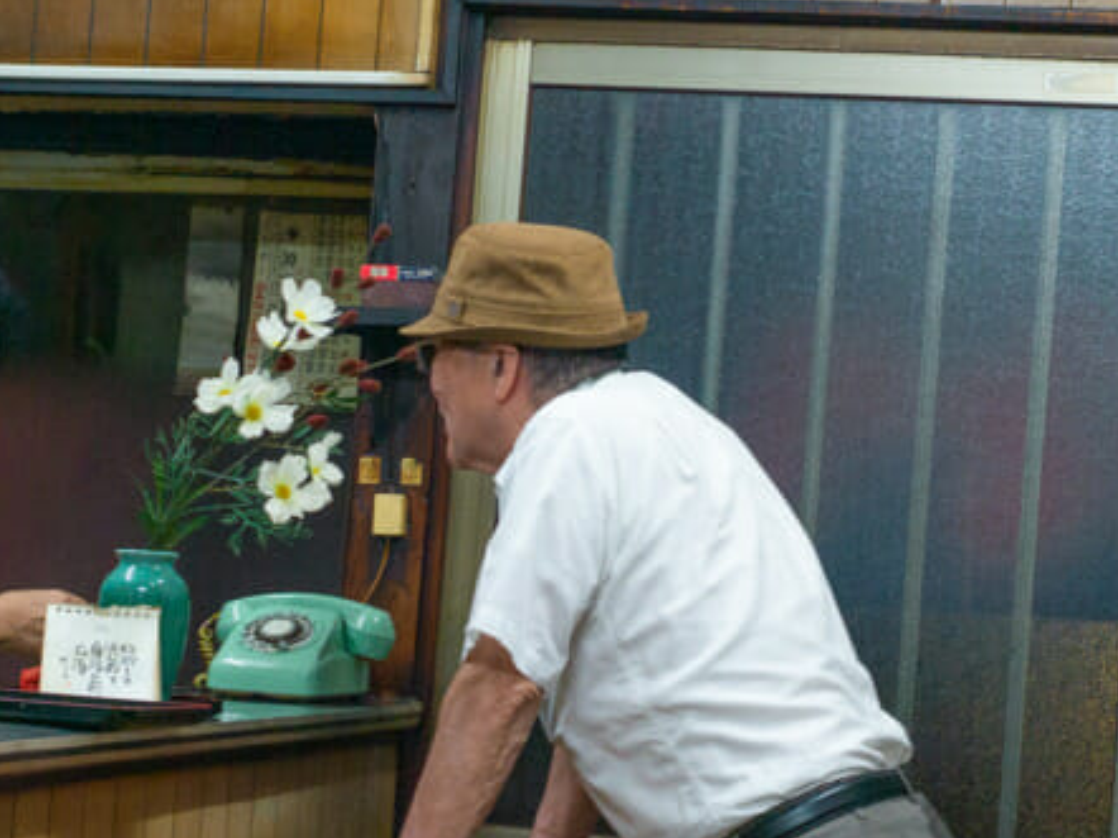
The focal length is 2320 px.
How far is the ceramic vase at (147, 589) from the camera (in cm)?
305.5
